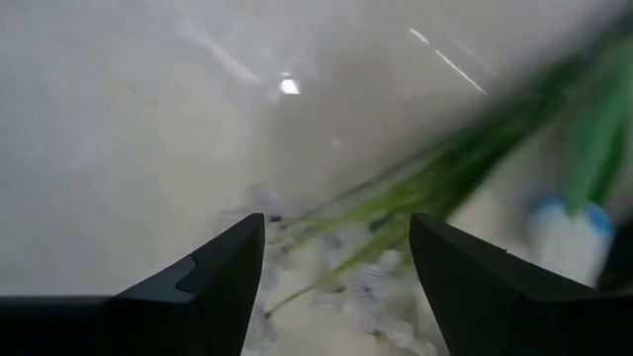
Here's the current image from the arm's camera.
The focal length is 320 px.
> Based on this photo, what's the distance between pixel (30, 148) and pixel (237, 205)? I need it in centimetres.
15.8cm
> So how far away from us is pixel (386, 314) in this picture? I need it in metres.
0.229m
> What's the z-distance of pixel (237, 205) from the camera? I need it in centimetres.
22.0cm
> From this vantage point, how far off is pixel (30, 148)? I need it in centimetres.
22.8cm
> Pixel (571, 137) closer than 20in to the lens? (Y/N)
Y
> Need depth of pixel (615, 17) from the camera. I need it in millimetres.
158mm
